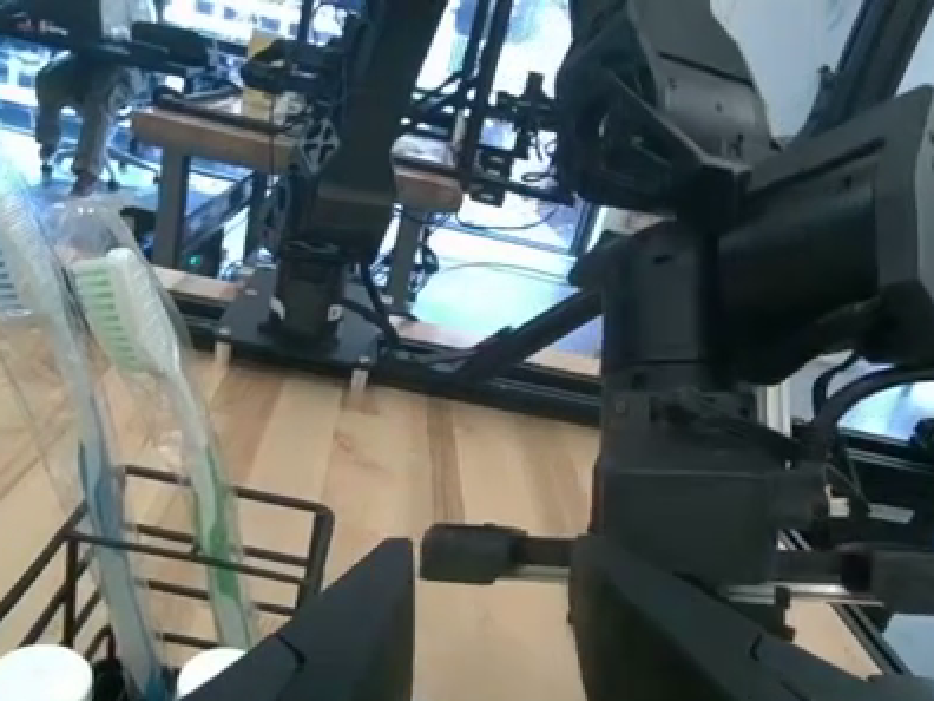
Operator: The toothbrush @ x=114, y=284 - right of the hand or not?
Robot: No.
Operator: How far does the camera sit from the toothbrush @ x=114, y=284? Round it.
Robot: 17 centimetres.
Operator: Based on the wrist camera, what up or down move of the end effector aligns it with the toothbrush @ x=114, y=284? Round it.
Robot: 3 centimetres up.
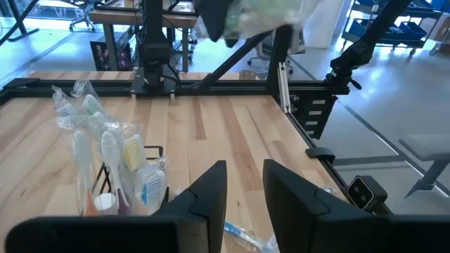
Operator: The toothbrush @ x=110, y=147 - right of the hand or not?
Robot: No.
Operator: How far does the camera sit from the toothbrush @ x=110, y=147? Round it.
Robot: 19 centimetres.
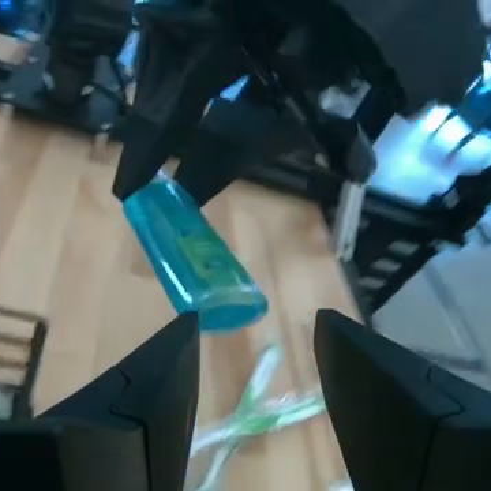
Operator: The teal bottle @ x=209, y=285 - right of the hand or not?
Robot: No.
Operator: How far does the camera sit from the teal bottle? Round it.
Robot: 14 centimetres.
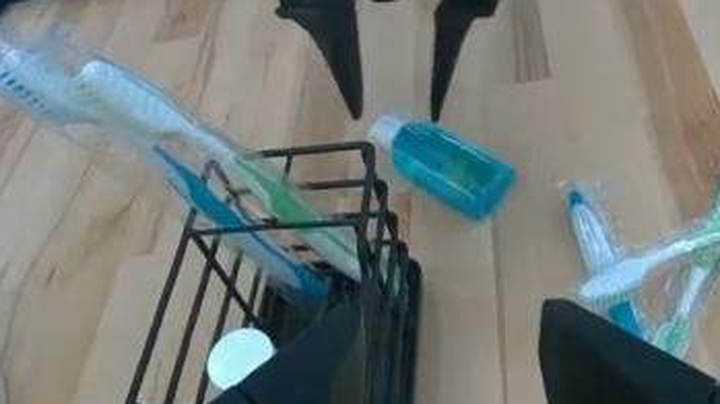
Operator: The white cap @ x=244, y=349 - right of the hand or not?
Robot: No.
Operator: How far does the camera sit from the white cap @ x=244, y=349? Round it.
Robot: 21 centimetres.
